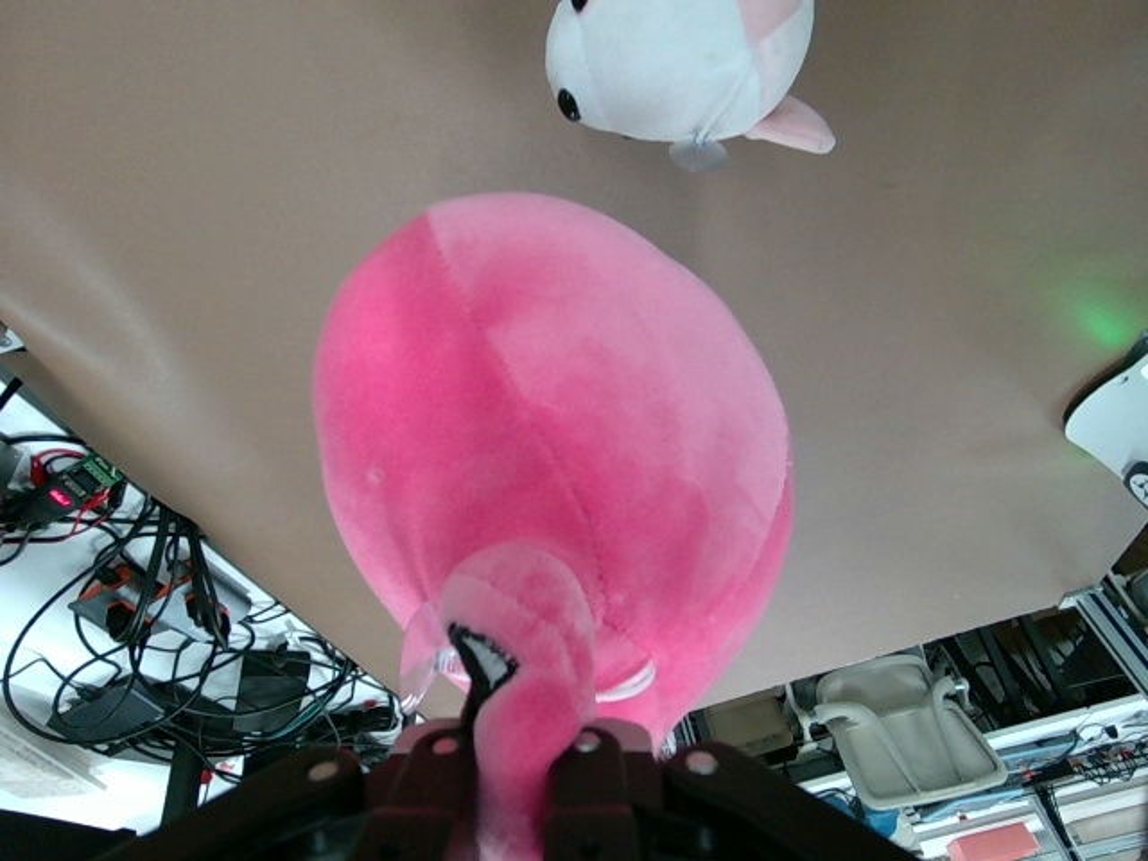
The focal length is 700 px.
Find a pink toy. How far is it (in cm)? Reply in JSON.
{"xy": [555, 449], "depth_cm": 15.7}
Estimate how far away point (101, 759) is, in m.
0.837
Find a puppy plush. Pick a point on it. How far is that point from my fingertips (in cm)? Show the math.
Where the fingertips would meet: at (532, 686), depth ≈ 16.4 cm
Puppy plush: at (671, 61), depth ≈ 27.1 cm
Ahead = object depth − fingertip depth = 27.1 − 16.4 = 10.7 cm
Right of the fingertips ≈ 4.8 cm
Down from the fingertips ≈ -20.6 cm
Straight-line distance = √(ahead² + right² + down²) = √(10.7² + 4.8² + (-20.6)²) = 23.7 cm
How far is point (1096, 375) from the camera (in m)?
0.763
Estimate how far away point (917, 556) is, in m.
1.008
